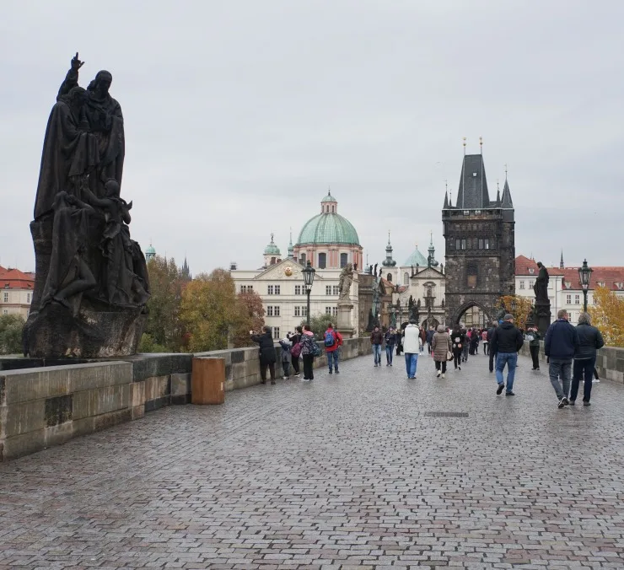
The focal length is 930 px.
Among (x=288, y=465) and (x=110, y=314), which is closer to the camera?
(x=288, y=465)

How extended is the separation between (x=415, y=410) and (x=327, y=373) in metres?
13.0

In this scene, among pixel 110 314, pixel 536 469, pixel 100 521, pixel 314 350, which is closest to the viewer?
pixel 100 521

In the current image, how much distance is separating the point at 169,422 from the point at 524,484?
18.5ft

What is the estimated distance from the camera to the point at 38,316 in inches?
460

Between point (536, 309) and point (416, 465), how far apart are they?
33.6 meters

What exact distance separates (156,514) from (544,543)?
106 inches

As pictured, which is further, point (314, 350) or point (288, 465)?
point (314, 350)

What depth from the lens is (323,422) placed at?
41.2 ft

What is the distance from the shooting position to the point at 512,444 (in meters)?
10.2

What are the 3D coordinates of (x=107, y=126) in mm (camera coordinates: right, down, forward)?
(-2873, -2233, 13070)

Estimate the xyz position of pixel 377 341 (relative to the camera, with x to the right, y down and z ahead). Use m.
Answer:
(2.30, 2.00, 32.72)

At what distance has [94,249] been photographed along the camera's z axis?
1243 centimetres

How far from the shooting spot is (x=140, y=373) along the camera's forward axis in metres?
12.7

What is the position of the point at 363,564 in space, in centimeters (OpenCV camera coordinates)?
(30, 160, 532)

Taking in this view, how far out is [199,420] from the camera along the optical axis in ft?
41.2

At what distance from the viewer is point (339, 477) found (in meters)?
8.10

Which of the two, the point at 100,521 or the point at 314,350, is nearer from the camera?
the point at 100,521

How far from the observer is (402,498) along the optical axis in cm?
719

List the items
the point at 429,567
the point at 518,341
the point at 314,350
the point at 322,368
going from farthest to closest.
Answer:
the point at 322,368 → the point at 314,350 → the point at 518,341 → the point at 429,567

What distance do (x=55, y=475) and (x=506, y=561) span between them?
423cm

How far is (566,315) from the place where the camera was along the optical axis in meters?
16.0

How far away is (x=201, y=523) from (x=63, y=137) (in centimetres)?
749
